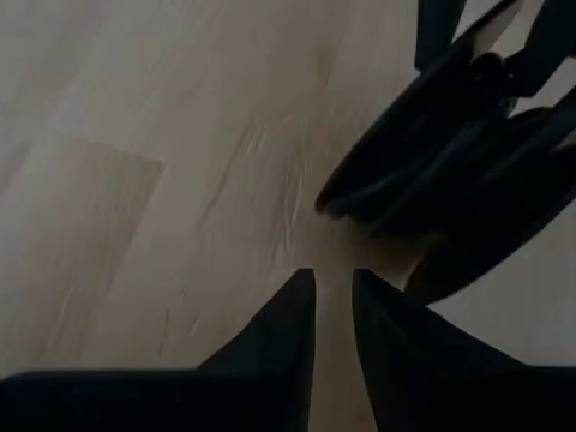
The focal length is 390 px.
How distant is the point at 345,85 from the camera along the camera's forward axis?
152mm

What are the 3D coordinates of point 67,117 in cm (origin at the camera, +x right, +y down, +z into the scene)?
(-8.1, -3.7, 14.5)

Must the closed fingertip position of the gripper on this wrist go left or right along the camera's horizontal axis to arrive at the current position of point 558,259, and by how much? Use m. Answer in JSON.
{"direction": "right", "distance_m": 0.079}

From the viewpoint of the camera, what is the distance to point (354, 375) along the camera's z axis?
0.11m

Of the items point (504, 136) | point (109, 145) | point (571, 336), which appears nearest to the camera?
point (504, 136)

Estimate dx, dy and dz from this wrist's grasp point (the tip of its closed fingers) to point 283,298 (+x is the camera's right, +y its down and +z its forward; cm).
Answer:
(-1.3, -0.2, -2.4)

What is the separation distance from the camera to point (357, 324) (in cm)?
9.7

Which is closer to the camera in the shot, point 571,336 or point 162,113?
point 571,336

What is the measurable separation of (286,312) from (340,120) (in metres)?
0.09

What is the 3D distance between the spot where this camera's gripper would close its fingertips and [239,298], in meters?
0.03

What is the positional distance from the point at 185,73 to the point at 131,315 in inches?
3.63

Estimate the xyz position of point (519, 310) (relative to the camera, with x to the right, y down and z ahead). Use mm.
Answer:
(74, 30, 122)

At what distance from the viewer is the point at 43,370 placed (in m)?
0.12

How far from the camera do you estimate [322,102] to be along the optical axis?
0.488 ft

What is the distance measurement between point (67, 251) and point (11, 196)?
29 mm

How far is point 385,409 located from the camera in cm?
7.6

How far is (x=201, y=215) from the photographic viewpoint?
0.13 m

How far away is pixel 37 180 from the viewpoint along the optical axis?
136mm

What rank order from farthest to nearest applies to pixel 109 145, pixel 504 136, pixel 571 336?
1. pixel 109 145
2. pixel 571 336
3. pixel 504 136

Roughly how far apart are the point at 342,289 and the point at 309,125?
0.06 meters

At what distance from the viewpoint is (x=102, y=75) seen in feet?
0.50

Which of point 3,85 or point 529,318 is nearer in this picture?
point 529,318

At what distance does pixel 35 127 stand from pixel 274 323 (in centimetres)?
12.5

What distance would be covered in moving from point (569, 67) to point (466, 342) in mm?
154

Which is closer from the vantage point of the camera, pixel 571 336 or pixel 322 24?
pixel 571 336

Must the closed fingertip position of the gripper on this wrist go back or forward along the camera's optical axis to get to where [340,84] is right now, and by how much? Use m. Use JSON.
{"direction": "forward", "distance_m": 0.043}

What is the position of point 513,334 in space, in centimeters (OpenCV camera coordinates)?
(7.1, 3.7, 12.0)
